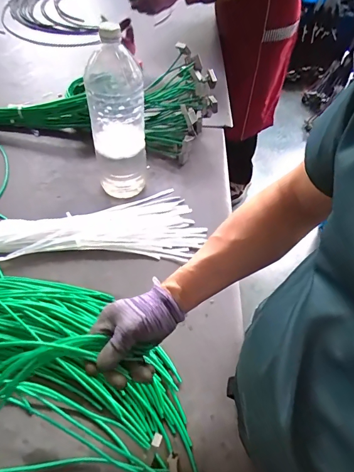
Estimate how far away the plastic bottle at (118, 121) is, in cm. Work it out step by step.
Opposite edges: (104, 22), (132, 197)
Real size ≈ 32.8 cm
Size in pixels = √((132 - 104)² + (197 - 22)²) = 177 px
Focal length ≈ 370 px
Depth = focal length × real size / size in pixels = 370 × 32.8 / 177 = 68.6 cm
